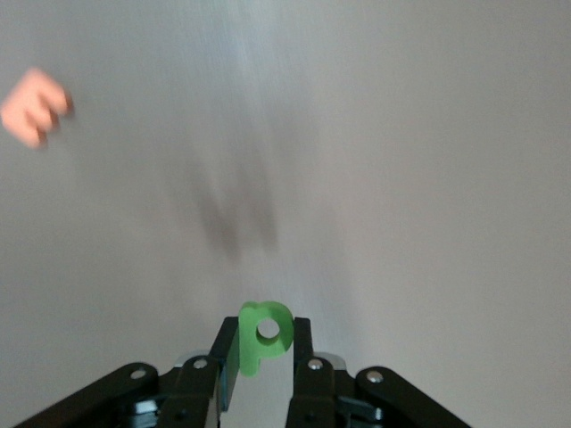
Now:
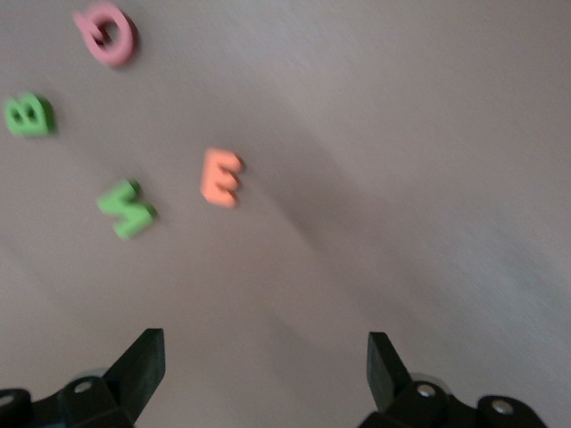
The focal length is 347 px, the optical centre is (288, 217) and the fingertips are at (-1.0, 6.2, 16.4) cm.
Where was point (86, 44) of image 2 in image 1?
out of view
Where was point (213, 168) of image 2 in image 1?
[31, 94]
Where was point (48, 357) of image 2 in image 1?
out of view
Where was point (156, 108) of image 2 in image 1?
out of view
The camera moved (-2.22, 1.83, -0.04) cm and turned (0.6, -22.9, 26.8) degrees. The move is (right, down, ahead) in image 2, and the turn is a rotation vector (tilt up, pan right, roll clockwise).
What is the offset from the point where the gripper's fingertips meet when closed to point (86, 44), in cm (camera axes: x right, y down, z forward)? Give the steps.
Match in image 1: out of view, so can't triangulate
Depth by eye: about 21.3 cm
Right of the camera: about -12.5 cm
Down from the camera: about -10.8 cm
From the fingertips = (right, down, depth) - fingertips = (-12.5, -10.8, 21.3) - (-1.0, 6.2, 16.4) = (-11.5, -17.0, 4.9) cm
Between the fingers? no
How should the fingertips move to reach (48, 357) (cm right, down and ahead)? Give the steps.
Match in image 1: out of view, so can't triangulate
Depth by eye: about 28.9 cm
Right of the camera: about -20.2 cm
Down from the camera: about 11.8 cm
From the fingertips = (right, down, depth) - fingertips = (-20.2, 11.8, 28.9) - (-1.0, 6.2, 16.4) = (-19.2, 5.6, 12.5) cm
Between the fingers? no
